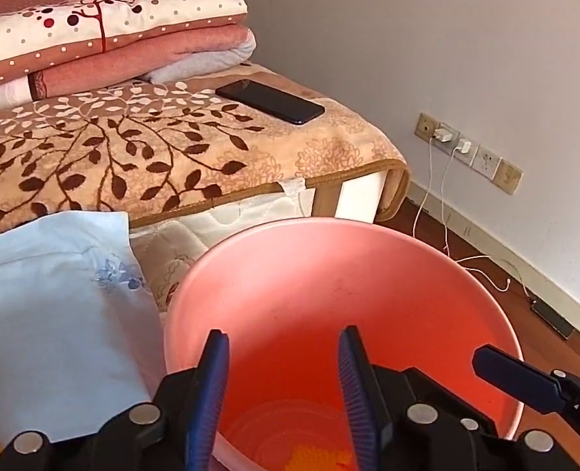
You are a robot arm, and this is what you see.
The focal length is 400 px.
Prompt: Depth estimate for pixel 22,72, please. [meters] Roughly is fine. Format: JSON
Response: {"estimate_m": 0.42}

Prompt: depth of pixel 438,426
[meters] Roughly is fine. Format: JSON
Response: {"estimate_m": 0.07}

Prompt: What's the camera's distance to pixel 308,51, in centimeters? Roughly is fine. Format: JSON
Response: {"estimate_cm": 167}

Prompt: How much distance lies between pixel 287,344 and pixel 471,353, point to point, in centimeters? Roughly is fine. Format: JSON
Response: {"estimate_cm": 17}

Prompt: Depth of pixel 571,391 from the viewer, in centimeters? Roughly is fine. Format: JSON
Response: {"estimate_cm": 14}

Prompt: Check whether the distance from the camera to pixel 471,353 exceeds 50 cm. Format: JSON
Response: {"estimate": false}

